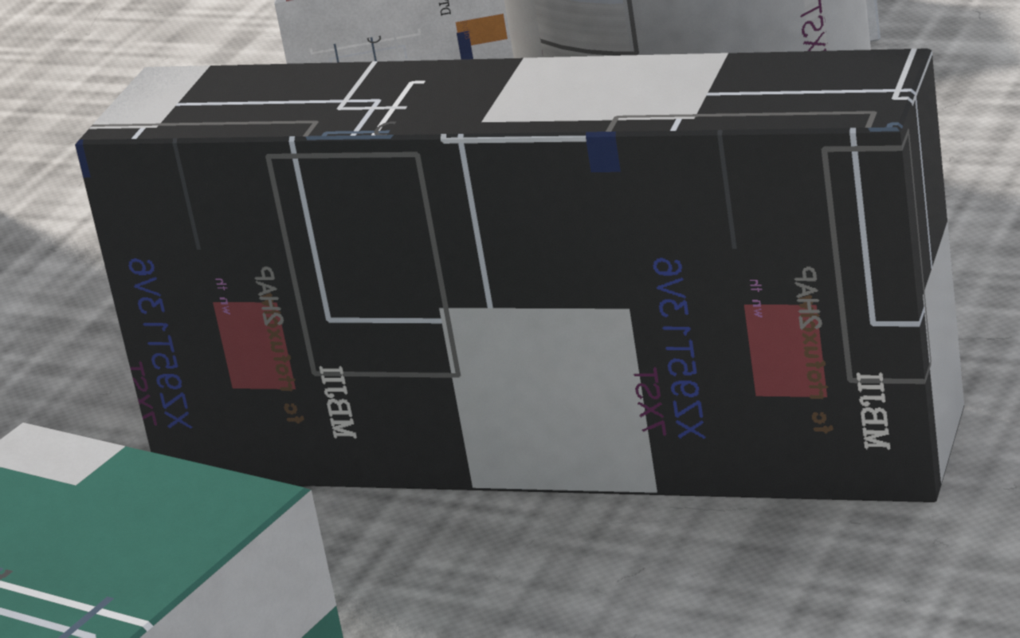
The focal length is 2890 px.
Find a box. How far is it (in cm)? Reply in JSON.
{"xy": [539, 272], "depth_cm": 61.3}
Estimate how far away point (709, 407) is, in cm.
61.8
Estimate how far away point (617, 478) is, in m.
0.634
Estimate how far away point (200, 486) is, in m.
0.521
